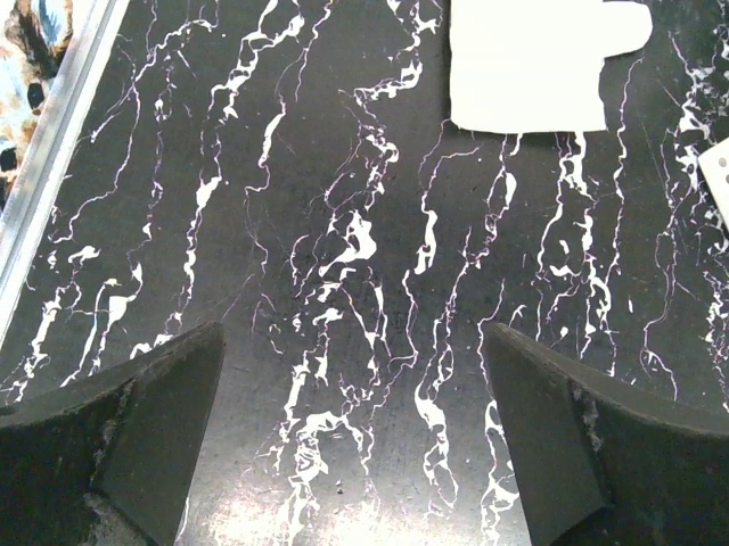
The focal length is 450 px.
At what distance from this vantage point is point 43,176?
37.0 cm

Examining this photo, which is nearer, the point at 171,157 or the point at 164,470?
the point at 164,470

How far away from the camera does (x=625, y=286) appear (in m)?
0.35

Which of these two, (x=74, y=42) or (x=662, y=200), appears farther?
(x=74, y=42)

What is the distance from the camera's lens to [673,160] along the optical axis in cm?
37.4

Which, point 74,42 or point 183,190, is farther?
point 74,42

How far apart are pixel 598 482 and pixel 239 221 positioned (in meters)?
0.31

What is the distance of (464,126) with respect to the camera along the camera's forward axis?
36.3cm

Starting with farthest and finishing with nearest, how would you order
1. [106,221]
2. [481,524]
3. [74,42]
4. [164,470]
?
[74,42]
[106,221]
[481,524]
[164,470]

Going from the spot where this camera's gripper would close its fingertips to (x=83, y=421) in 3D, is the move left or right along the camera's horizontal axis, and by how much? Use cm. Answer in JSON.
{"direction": "left", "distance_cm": 4.5}

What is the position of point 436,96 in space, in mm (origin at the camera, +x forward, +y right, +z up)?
(372, 68, 152)

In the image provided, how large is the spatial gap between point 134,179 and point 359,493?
29.2cm

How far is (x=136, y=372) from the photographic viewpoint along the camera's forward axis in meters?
0.10

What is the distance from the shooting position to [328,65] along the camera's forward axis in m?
0.37

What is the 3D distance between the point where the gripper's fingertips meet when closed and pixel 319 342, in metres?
0.19

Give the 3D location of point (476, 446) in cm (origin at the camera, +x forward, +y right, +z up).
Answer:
(32.8, 8.9, -12.5)

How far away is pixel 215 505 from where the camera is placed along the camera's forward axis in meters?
0.31

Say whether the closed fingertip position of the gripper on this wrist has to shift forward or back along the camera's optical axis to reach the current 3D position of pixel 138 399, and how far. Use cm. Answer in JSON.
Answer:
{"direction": "back", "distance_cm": 5.7}

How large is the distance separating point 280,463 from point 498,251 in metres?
0.23

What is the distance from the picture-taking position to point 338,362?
0.33m

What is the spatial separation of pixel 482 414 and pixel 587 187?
0.670 feet

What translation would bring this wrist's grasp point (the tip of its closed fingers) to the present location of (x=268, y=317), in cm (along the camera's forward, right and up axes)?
(18.6, -6.5, -1.2)

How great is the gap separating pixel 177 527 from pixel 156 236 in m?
0.27

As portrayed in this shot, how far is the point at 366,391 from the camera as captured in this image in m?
0.33

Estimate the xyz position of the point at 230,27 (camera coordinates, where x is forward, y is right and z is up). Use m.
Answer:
(0.373, -0.105, 0.210)

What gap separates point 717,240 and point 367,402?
12.44 inches

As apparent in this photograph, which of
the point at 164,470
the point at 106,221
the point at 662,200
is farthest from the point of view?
the point at 662,200
